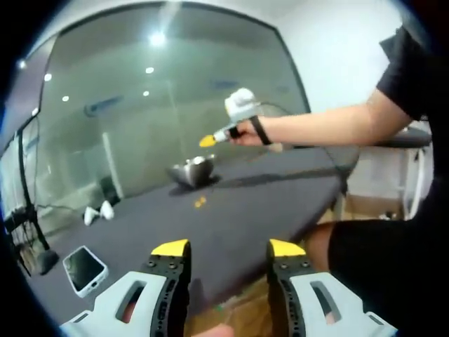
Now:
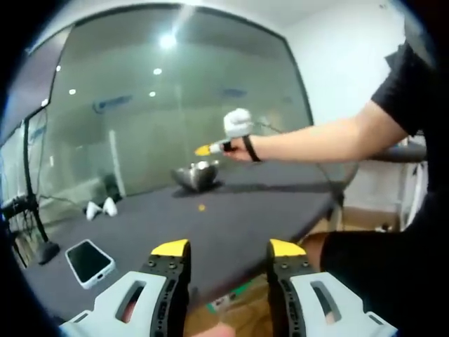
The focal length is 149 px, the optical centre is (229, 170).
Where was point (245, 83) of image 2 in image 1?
[238, 75]
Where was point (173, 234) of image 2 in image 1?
[171, 234]
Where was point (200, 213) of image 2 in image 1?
[197, 211]
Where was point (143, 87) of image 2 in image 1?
[135, 87]
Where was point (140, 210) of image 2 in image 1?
[137, 211]
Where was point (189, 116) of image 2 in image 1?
[183, 112]
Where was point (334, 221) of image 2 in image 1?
[338, 211]
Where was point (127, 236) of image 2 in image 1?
[123, 240]
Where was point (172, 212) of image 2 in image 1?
[169, 211]
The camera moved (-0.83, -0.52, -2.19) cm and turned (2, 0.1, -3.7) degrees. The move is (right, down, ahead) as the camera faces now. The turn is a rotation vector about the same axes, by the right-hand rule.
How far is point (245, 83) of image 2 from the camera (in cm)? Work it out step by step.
Match in image 1: (238, 75)
Lens distortion: too large to triangulate
Estimated depth ≈ 101.7 cm
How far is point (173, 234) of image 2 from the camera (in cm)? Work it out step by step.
Match in image 1: (171, 234)
Lens distortion: too large to triangulate
Estimated depth ≈ 25.2 cm
